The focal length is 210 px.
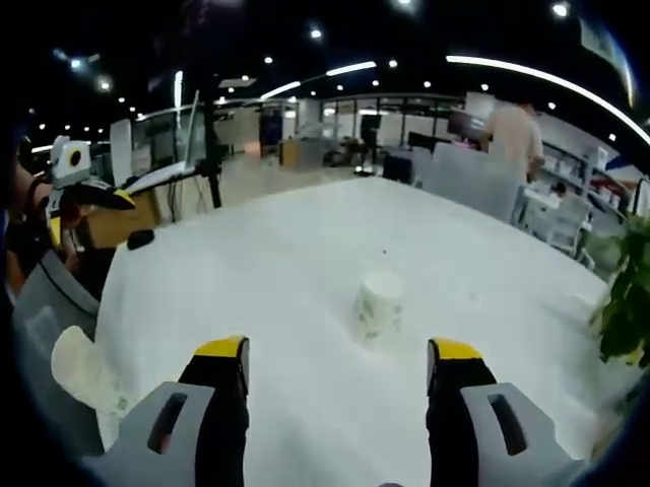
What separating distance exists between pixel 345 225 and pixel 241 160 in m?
5.740

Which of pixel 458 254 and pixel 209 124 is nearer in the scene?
pixel 458 254

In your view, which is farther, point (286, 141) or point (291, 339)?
point (286, 141)

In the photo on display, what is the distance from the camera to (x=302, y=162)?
482.3cm

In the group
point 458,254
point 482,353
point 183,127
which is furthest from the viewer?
point 183,127

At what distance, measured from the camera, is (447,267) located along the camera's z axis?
38.8 centimetres

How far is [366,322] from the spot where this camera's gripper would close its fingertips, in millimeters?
103

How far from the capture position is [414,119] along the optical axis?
4717 mm

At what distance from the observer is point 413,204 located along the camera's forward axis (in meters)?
0.728

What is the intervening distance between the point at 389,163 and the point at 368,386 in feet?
14.874

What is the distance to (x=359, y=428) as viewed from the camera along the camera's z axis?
0.148 m

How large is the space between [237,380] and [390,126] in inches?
249.80

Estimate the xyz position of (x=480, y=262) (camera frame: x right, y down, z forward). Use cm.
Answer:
(33.3, 3.6, 40.8)

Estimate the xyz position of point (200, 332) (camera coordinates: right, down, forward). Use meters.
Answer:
(-0.178, 0.114, 0.230)

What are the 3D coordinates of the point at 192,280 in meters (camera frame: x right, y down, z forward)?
(-0.251, 0.060, 0.318)

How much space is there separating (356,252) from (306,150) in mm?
4923

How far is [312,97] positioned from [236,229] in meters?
6.226

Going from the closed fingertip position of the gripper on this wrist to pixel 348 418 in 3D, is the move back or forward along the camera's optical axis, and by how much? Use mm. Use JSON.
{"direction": "forward", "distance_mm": 30}

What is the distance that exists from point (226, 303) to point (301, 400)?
18.0 cm

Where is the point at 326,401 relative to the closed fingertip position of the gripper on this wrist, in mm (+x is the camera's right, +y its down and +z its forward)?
(-19, 99, 47)

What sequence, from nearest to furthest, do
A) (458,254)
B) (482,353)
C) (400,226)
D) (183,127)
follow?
(482,353) < (458,254) < (400,226) < (183,127)

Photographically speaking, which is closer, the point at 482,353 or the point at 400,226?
the point at 482,353

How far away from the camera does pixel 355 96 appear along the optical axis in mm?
5043

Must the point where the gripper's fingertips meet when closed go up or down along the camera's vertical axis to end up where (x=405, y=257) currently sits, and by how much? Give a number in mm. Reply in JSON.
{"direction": "up", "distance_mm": 34}

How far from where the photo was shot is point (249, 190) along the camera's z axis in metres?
3.531

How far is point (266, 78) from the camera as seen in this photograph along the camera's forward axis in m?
4.106

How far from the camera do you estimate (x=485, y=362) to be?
198 millimetres
